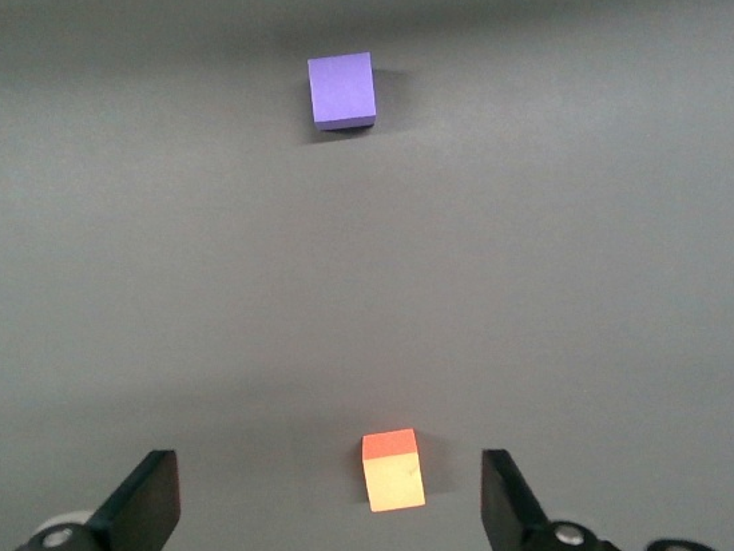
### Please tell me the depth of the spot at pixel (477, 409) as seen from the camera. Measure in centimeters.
That's 61.5 cm.

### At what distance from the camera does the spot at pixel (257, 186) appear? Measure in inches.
I'd estimate 22.8 in.

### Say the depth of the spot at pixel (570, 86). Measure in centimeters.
Roughly 56.6 cm.

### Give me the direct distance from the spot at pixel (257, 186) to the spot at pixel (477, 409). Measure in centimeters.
Straight line: 36.5 cm.

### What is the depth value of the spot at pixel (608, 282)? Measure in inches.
Roughly 23.4 in from the viewpoint.

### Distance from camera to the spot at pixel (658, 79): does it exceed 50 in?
no

